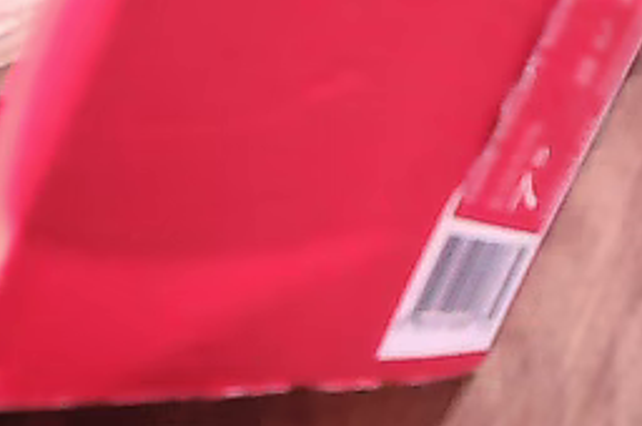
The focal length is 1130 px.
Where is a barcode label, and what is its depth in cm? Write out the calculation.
Position in the image: (460, 291)
Edge pixels: (431, 353), (491, 227)
Size in pixels = sqrt((491 - 431)^2 + (353 - 227)^2) = 140 px
Physical size: about 1.8 cm
Distance from the camera = focal length * physical size / size in pixels = 1130 * 1.8 / 140 = 14.5 cm
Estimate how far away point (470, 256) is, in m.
0.139
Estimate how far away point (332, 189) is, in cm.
10.5
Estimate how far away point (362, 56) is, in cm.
9.8
